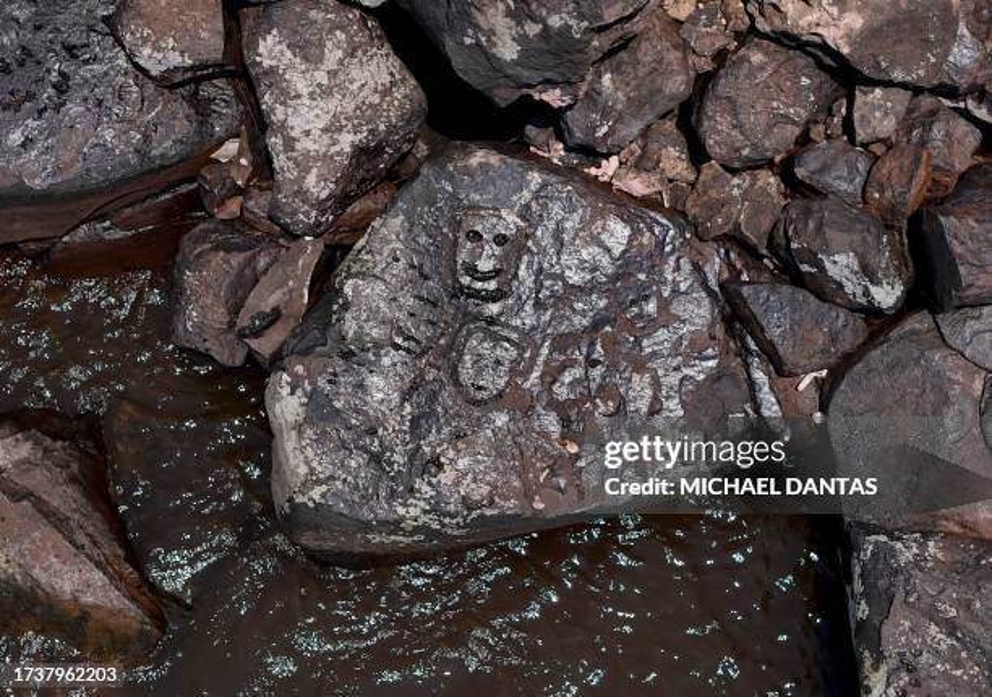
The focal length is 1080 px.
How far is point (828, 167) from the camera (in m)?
4.477
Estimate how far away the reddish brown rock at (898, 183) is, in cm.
441.0
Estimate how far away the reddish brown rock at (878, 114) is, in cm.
441.0
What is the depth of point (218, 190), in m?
5.047
